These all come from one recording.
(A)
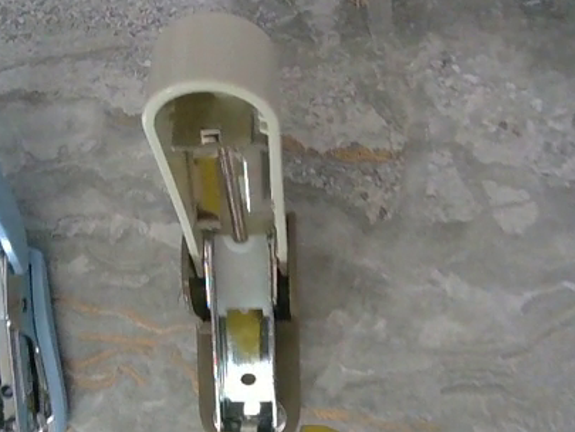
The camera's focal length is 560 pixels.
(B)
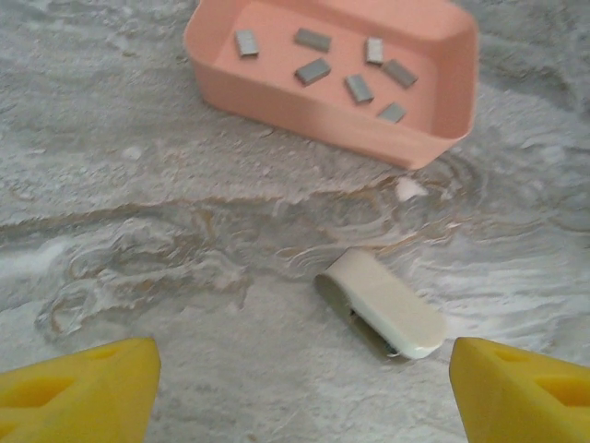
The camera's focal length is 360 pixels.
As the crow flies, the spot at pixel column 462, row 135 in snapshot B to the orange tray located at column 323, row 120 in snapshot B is 0.084 m.
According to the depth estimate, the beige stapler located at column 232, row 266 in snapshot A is 0.130 m from the camera.
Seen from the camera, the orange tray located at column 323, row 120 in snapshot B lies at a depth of 0.222 m.
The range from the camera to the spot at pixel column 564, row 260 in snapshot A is 0.151 m.
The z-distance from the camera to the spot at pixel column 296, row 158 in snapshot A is 0.152 m.
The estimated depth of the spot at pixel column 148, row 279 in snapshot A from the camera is 0.153 m.
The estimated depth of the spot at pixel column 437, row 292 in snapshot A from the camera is 0.152 m.
